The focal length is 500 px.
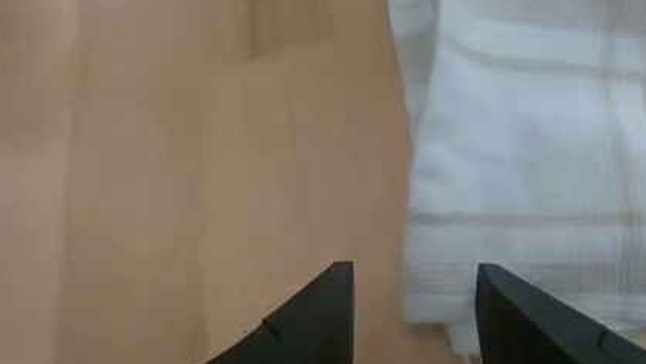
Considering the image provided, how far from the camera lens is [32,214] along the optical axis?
168 millimetres

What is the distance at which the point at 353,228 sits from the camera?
0.136 m

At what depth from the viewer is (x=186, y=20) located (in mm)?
179

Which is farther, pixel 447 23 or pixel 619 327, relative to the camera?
pixel 447 23

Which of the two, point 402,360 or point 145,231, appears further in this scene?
point 145,231

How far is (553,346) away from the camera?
0.067m

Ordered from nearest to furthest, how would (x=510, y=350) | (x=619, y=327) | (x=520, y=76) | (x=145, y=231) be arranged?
(x=510, y=350), (x=619, y=327), (x=520, y=76), (x=145, y=231)

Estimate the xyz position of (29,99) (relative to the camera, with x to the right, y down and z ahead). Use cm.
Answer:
(-10.3, -2.9, 18.6)

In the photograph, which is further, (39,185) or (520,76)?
(39,185)

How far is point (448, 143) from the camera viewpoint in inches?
5.03

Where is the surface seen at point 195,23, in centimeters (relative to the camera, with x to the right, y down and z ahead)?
(-4.3, -5.4, 17.7)

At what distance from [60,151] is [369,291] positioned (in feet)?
0.377

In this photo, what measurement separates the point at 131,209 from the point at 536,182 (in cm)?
11.8

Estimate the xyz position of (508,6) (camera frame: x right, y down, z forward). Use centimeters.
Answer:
(5.4, -5.0, 13.9)

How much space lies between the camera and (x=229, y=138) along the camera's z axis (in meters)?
0.157

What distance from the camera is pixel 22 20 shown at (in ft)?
0.659

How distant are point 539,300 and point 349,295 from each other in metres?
0.033

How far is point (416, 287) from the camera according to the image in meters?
0.118

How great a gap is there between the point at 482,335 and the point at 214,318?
0.247 ft

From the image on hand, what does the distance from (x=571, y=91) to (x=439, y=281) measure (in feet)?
0.206

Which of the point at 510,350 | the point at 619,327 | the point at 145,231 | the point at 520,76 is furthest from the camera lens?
the point at 145,231

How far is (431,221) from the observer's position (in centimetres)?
12.1

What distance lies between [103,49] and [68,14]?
26 millimetres
